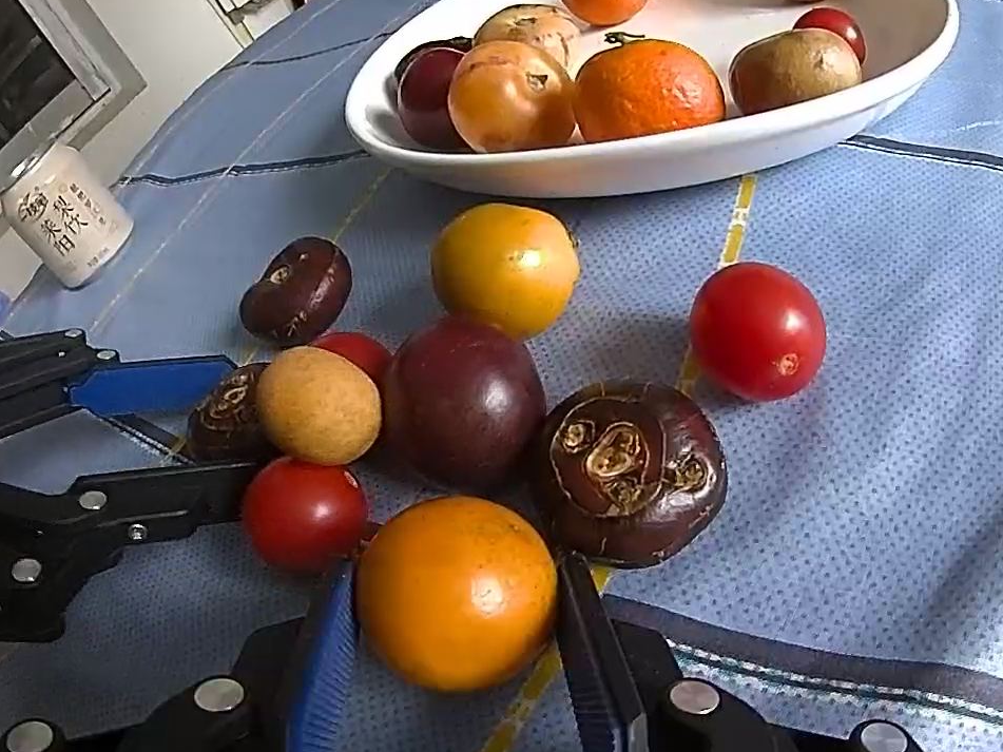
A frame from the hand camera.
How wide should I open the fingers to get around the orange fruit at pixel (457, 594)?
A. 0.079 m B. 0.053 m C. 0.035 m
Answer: C.
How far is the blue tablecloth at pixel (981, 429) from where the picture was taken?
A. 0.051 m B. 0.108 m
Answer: B.
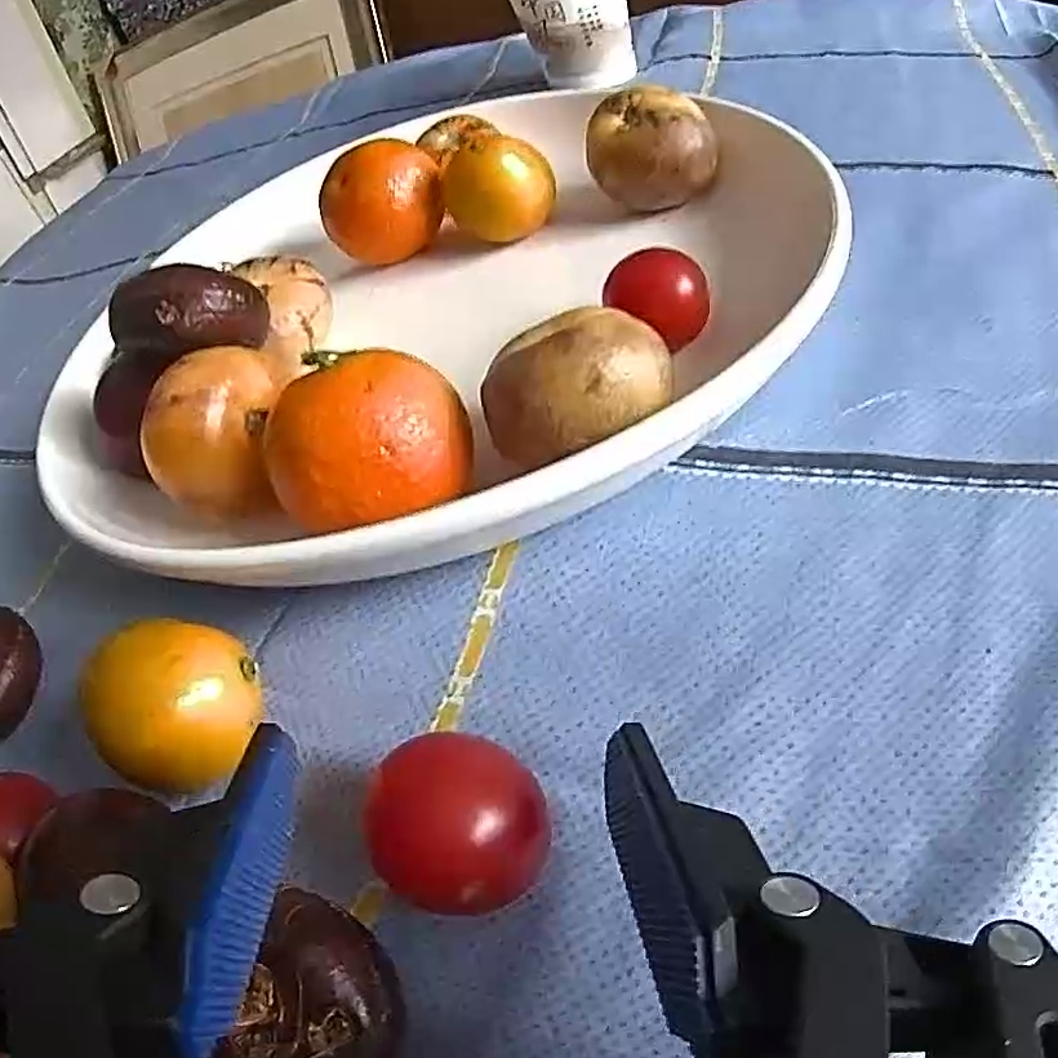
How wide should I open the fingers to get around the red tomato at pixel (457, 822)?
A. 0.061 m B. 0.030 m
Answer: B.
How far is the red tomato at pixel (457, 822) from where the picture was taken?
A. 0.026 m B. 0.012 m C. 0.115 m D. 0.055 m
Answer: C.
